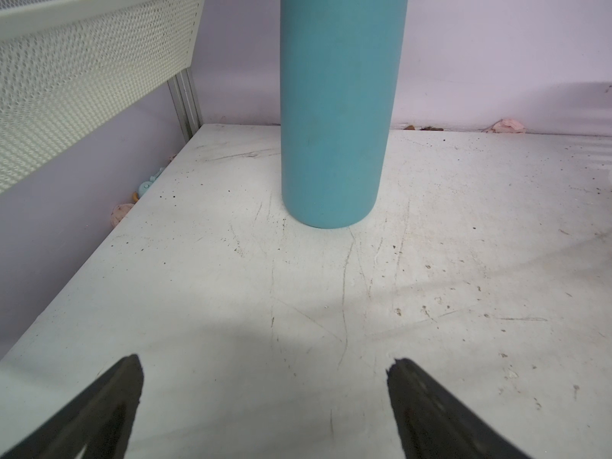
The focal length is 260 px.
up/down move to align with the teal vase at (340, 37) (tool frame):
up by 11.3 cm
the white perforated basket at (23, 72) side relative to gripper (left/right):
left
end effector advance needed to reach the teal vase at (340, 37):
12.5 cm
remaining stroke from the gripper tips to the white perforated basket at (23, 72):
5.4 cm
the teal vase at (340, 37) left or right of hand:
right
